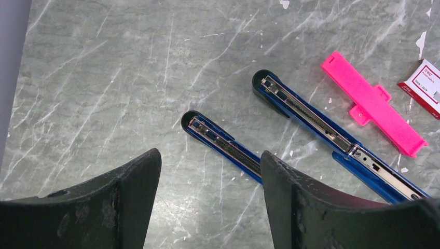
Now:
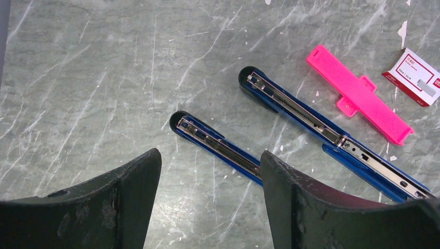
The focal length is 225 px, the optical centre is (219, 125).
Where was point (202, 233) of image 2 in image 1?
[206, 233]
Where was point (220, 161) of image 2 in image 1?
[229, 162]
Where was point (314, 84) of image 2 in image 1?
[327, 91]
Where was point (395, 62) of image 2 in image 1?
[411, 73]
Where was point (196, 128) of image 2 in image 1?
[207, 129]
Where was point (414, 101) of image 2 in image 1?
[429, 114]
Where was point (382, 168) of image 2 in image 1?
[393, 179]
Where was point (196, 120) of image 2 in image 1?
[208, 120]
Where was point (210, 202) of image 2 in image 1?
[217, 203]
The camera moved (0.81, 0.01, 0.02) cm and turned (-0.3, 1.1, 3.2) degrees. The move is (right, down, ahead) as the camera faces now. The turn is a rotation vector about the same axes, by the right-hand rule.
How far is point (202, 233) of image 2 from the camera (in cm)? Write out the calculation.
In image 1: (206, 233)
Lens distortion: small
Without the rotation = (206, 233) rotated by (0.3, -1.1, -3.2) degrees = (208, 232)
Parallax in x = 208 - 202 = 6 px, too small to triangulate
Depth ≈ 28.6 cm
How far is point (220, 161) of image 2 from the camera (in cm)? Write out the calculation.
In image 1: (229, 162)
Lens distortion: small
Without the rotation = (229, 162) rotated by (0.3, -1.1, -3.2) degrees = (227, 160)
Parallax in x = 227 - 220 = 7 px, too small to triangulate
Depth ≈ 28.5 cm
